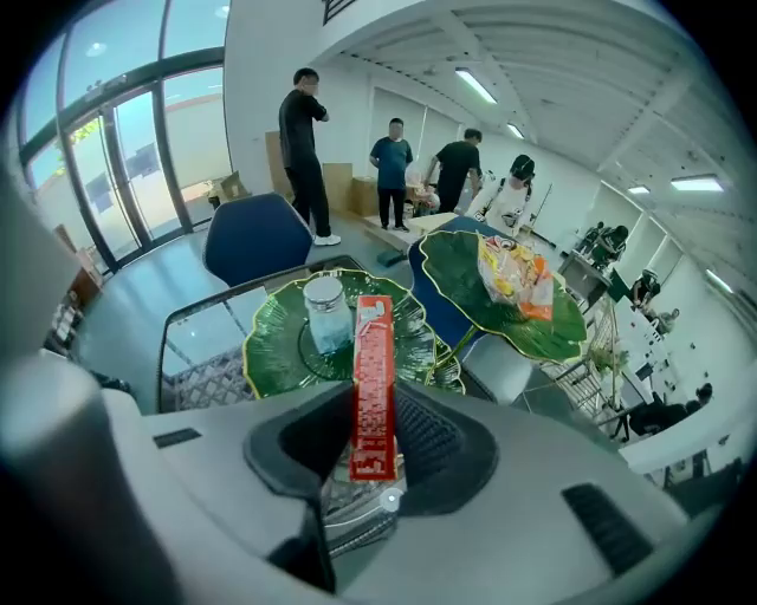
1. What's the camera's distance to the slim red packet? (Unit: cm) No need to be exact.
9
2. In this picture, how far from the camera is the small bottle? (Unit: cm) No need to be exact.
16
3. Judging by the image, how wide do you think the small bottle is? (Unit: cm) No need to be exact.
4
